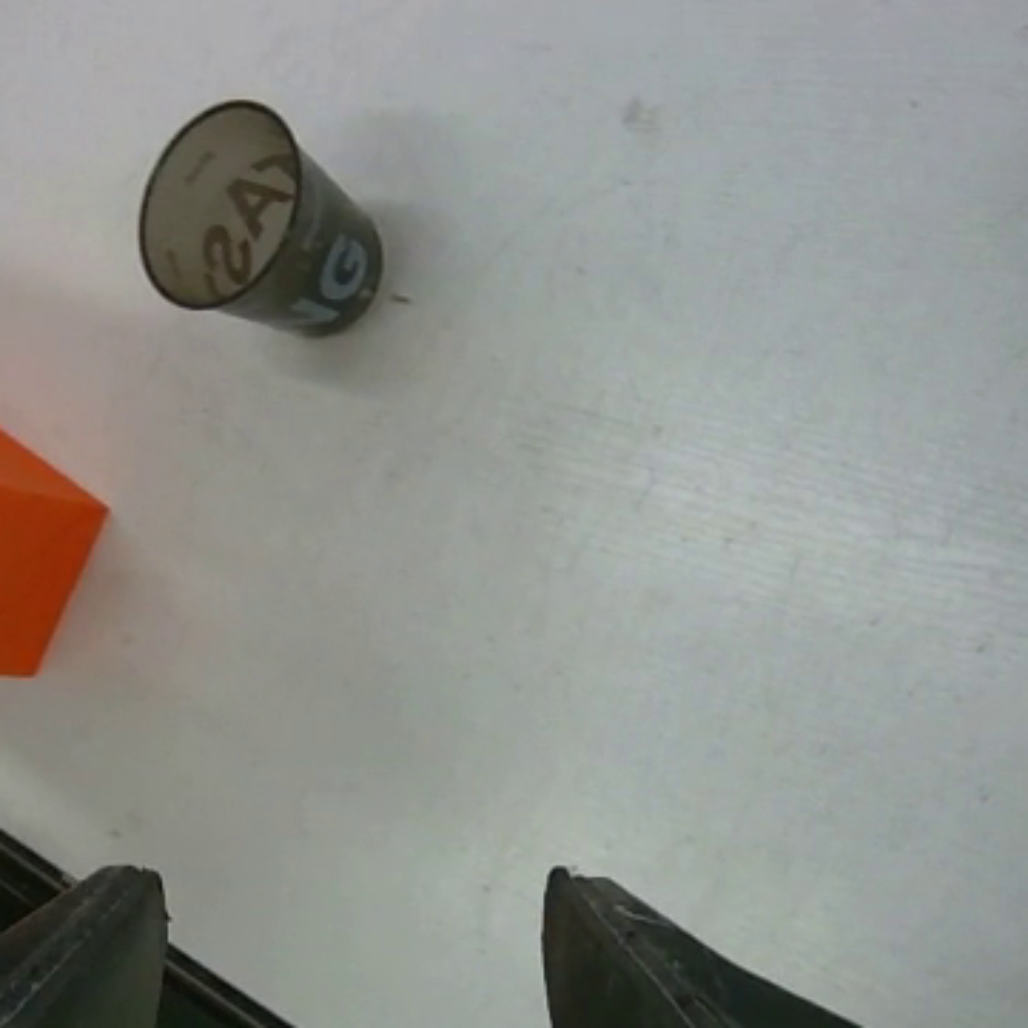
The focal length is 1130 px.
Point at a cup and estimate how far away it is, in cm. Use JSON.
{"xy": [252, 234], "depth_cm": 53.3}
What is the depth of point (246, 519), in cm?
57.2
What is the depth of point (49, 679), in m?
0.650
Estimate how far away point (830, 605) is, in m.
0.419
